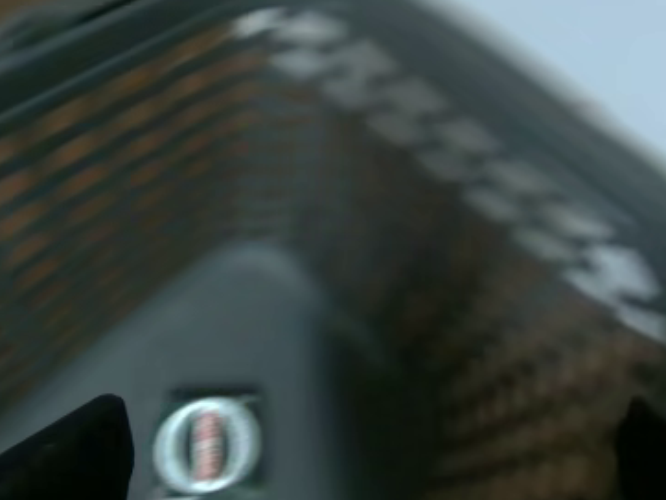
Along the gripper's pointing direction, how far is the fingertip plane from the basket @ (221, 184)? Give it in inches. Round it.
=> around 12 inches
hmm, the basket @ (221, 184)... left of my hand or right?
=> left
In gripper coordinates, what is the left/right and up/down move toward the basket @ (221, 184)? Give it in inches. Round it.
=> left by 4 inches, down by 3 inches
